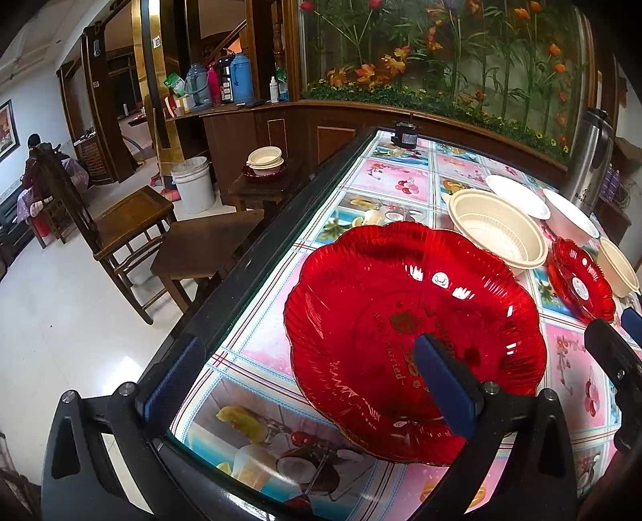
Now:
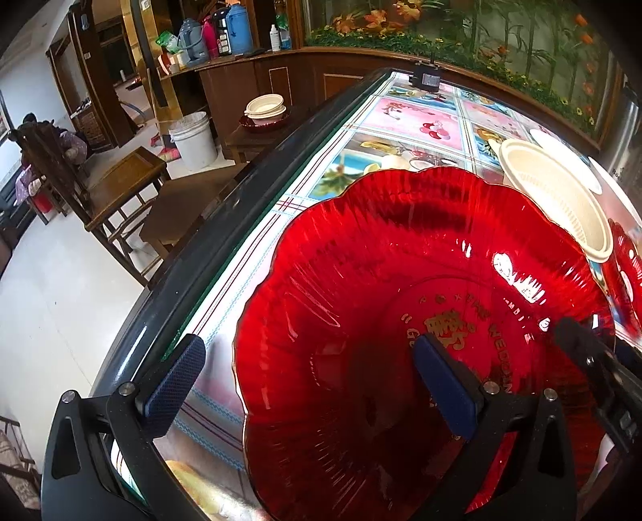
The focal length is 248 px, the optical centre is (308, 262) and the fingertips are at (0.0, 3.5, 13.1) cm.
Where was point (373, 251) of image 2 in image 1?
[356, 275]
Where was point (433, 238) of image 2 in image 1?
[397, 266]
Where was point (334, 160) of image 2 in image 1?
[331, 215]
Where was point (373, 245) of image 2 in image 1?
[356, 271]
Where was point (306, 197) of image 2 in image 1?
[313, 241]
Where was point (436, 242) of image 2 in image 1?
[399, 268]
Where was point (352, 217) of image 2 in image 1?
[343, 254]
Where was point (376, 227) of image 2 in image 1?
[358, 260]
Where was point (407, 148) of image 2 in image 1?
[384, 203]
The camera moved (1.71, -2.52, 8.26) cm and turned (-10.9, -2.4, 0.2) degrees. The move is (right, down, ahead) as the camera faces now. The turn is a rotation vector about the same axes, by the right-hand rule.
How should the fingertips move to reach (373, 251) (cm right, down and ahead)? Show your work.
Same point in image 1: (356, 275)
Lens distortion: small
With the camera's turn undone = (356, 275) rotated by (10.9, 2.4, -0.2) degrees = (367, 227)
Shift in y = 227 - 251 = -24 px
Pixels from centre = 227 - 262 = -35 px
Depth = (focal length * move down - pixels from centre * move ahead) / shift = (248 * (-2.52) - (-35) * 8.26) / (-24) = (-624.96 - (-289.1)) / (-24) = -335.86 / (-24) = 14.0 cm
Right of the camera = (x - centre x) * depth / focal length = (373 - 308) * 14.0 / 248 = 3.7 cm
Down from the camera = (y - centre y) * depth / focal length = (251 - 262) * 14.0 / 248 = -0.6 cm
From the fingertips = (right, down, depth) - fingertips = (3.7, -0.6, 14.0) - (0.0, 3.5, 13.1) = (3.7, -4.1, 0.9) cm
Would the fingertips close on that exact spot? no
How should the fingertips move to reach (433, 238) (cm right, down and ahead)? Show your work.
Same point in image 1: (397, 266)
Lens distortion: too large to triangulate
Depth by eye: about 13.8 cm
Right of the camera: about 7.6 cm
Down from the camera: about -1.5 cm
From the fingertips = (right, down, depth) - fingertips = (7.6, -1.5, 13.8) - (0.0, 3.5, 13.1) = (7.6, -5.0, 0.7) cm
Would the fingertips close on that exact spot? no
